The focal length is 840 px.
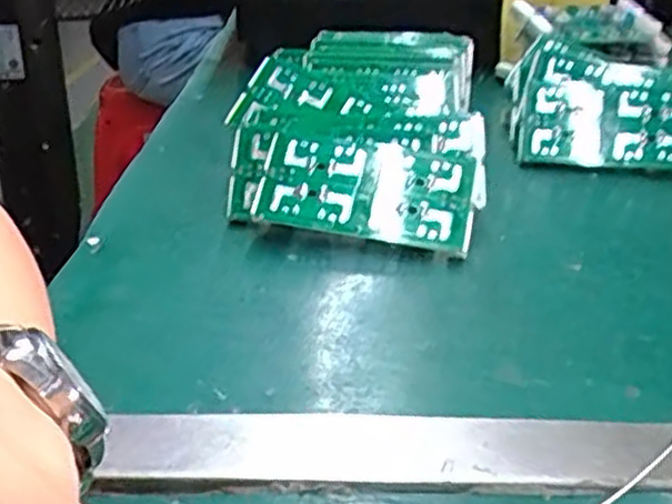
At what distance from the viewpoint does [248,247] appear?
430 mm

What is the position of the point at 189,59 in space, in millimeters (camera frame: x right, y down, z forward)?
(-347, -456, 1964)

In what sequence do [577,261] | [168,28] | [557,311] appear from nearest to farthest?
[557,311], [577,261], [168,28]

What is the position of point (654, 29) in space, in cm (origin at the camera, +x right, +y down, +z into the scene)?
(25.6, -17.9, 68.4)

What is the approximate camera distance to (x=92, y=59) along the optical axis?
2.118 metres

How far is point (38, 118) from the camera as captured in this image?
75.8 cm

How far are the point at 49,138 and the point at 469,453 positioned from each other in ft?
1.998

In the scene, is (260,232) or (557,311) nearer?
(557,311)

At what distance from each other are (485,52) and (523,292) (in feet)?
1.448

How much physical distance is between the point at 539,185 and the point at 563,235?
0.294 ft

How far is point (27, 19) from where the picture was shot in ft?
2.368

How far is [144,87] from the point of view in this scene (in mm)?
1981

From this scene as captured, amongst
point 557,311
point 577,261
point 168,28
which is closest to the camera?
point 557,311

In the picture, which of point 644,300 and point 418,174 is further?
point 418,174

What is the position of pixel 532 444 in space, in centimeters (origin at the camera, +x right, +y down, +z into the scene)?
(6.4, 6.3, 27.6)

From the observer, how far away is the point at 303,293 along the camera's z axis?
0.383 meters

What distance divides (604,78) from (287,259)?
26.5 cm

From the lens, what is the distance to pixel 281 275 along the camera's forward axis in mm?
397

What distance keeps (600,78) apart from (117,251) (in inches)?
13.04

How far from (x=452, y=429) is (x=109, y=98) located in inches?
75.59

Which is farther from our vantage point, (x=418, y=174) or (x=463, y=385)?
(x=418, y=174)

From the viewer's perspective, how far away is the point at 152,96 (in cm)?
196.4

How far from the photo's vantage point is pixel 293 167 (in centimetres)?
42.7
